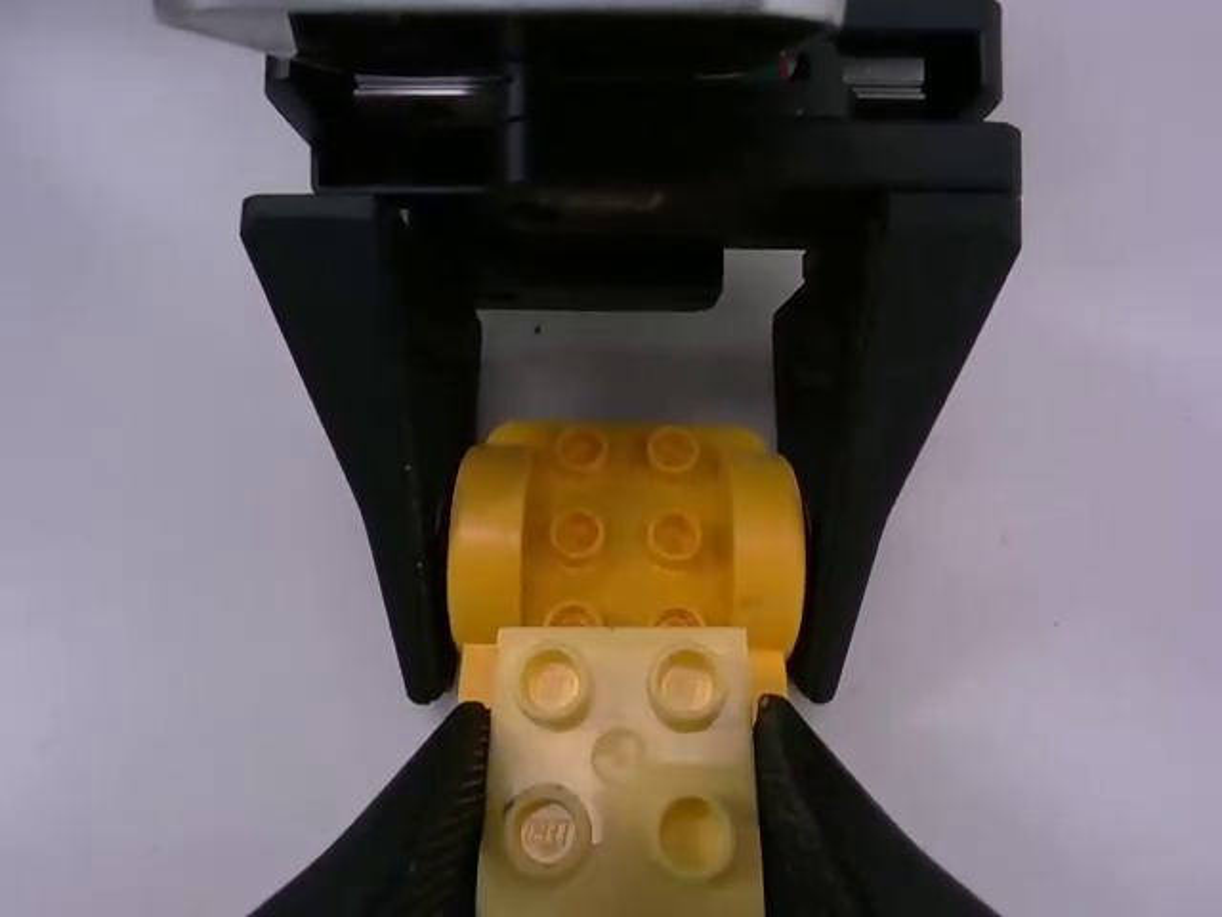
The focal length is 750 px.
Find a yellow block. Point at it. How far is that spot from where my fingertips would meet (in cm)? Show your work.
Where the fingertips would meet: at (618, 742), depth ~ 9.5 cm
Yellow block: at (583, 526), depth ~ 12.1 cm
Ahead = object depth - fingertip depth = 12.1 - 9.5 = 2.6 cm
Right of the fingertips ~ -0.6 cm
Down from the fingertips ~ -2.5 cm
Straight-line distance = sqrt(ahead**2 + right**2 + down**2) = sqrt(2.6**2 + (-0.6)**2 + (-2.5)**2) = 3.7 cm
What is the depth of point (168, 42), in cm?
21.6
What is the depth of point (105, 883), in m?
0.12
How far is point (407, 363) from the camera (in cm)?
10.3
